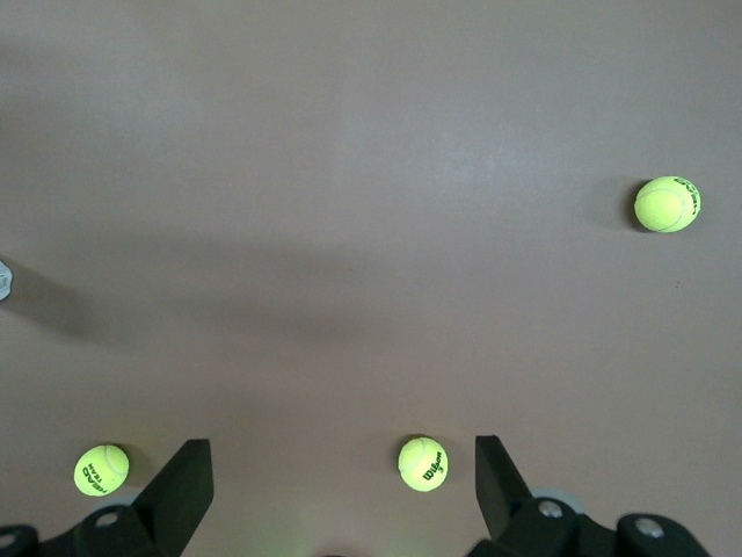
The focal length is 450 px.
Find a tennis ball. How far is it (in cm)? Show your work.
Position in the image: (668, 203)
Endpoints: (667, 176), (667, 232)
Size in the image = 232 - 176 = 56 px
True size ~ 6.5 cm
Depth = focal length * true size / size in the image = 450 * 6.5 / 56 = 52.2 cm
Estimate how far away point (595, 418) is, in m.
0.626
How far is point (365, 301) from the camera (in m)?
0.612
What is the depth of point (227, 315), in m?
0.625
